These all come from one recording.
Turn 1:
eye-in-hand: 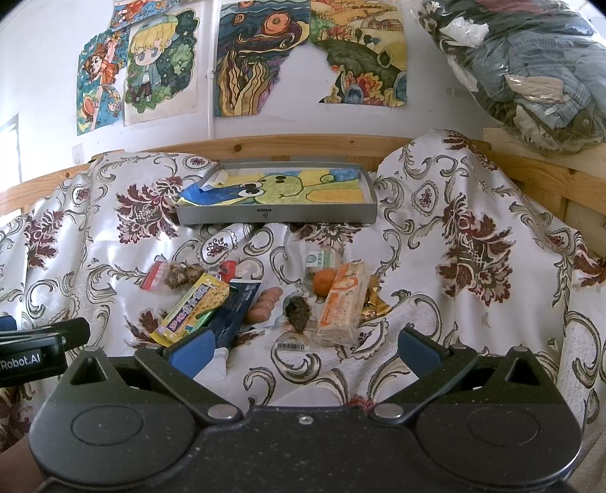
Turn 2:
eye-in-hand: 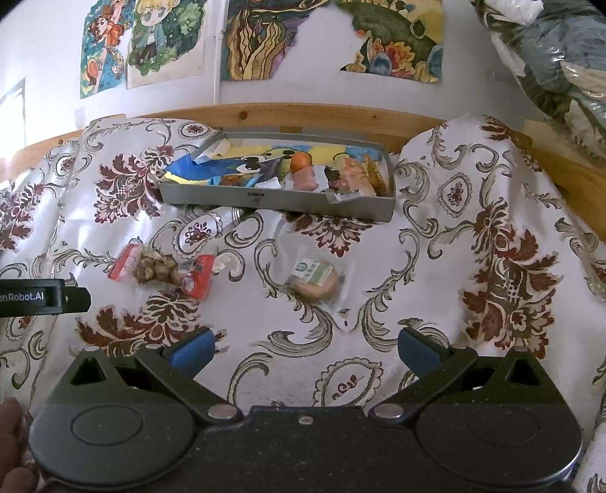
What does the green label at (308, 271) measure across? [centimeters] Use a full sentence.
From the image, the width of the green label at (308, 271) is estimated at 3.9 cm.
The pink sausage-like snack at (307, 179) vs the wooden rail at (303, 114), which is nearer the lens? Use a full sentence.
For the pink sausage-like snack at (307, 179) versus the wooden rail at (303, 114), closer to the camera is the pink sausage-like snack.
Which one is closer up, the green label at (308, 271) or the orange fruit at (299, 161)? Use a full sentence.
Looking at the green label at (308, 271) and the orange fruit at (299, 161), what sits nearer the lens is the green label.
